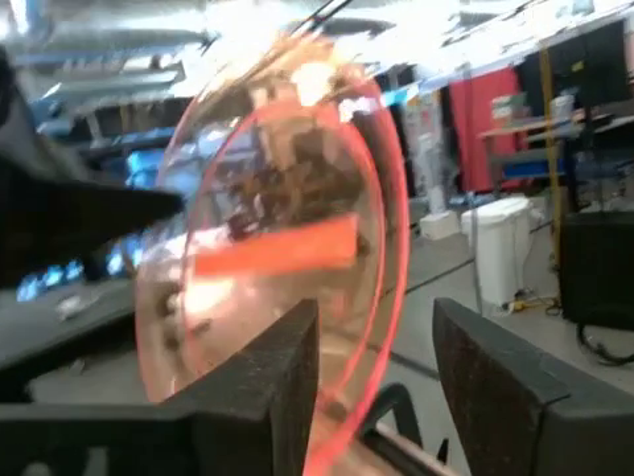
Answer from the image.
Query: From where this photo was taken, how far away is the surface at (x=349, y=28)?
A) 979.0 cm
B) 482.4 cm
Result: B)
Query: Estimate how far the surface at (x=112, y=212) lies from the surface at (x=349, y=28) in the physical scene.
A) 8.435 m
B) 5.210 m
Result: B)
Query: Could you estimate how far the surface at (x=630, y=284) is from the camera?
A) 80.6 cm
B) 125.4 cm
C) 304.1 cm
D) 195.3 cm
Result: D)
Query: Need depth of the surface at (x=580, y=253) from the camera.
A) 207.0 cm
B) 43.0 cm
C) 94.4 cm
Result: A)
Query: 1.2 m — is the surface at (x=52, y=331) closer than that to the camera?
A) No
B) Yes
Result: B)
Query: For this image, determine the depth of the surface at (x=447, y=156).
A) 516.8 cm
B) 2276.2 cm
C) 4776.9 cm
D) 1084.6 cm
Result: A)
